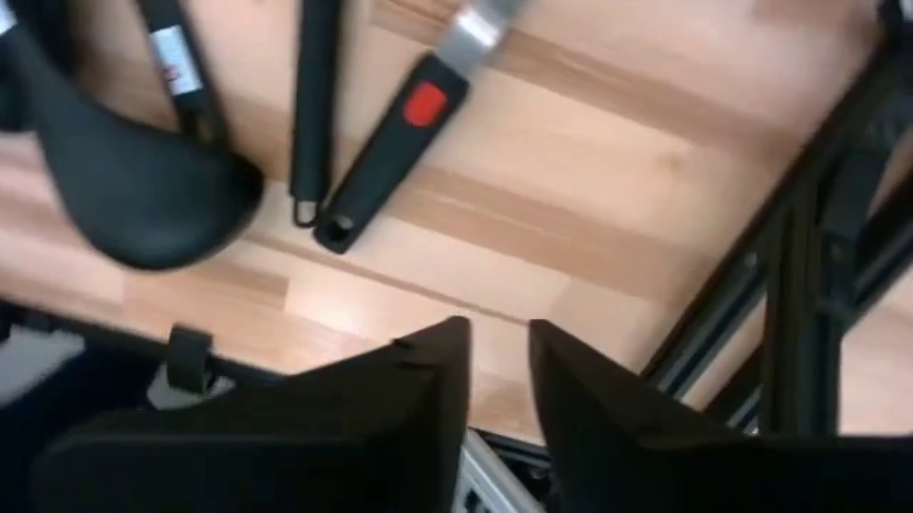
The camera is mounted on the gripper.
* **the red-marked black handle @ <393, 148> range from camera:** 22 centimetres
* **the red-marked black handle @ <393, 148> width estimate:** 2 centimetres
